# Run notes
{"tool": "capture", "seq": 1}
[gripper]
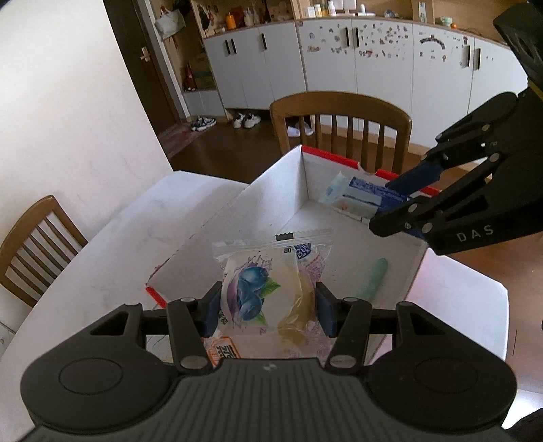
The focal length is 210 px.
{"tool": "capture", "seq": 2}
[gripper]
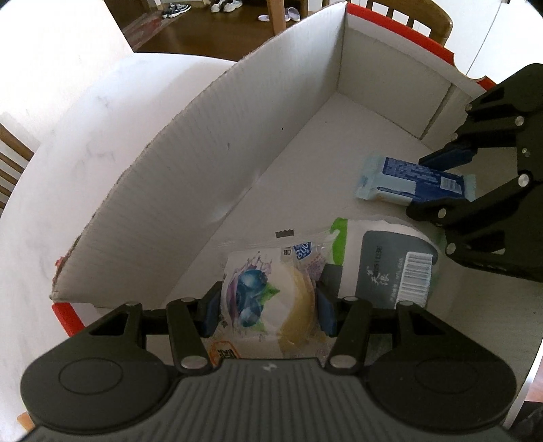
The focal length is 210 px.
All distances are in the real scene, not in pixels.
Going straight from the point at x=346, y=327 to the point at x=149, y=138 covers 207 millimetres.
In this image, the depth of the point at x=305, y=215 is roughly 167 millimetres.
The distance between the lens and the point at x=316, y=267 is 126 millimetres.
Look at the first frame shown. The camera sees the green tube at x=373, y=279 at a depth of 256 millimetres.
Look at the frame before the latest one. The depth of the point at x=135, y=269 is 309 millimetres.
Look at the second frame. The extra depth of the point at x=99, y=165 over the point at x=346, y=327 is 91 millimetres.
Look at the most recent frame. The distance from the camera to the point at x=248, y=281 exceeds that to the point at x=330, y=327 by 30 millimetres.
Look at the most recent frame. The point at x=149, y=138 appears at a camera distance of 162 millimetres.
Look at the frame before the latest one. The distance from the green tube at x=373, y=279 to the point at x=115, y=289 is 408 millimetres.
